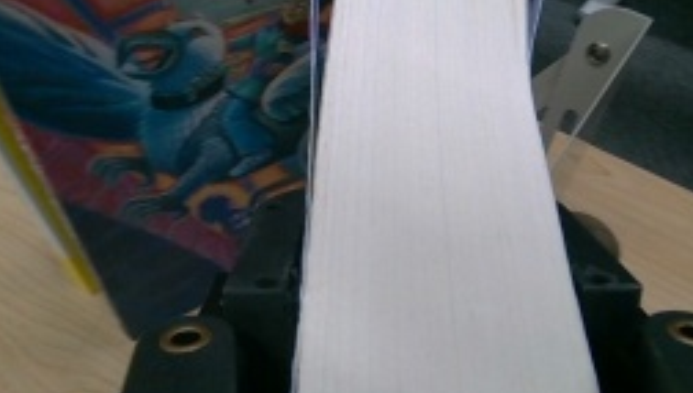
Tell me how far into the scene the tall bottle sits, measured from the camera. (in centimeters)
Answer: This photo doesn't show any tall bottle.
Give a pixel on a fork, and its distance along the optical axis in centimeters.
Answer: There isn't a fork in this view.
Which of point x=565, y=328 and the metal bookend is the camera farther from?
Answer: the metal bookend
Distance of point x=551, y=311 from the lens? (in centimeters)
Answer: 7cm
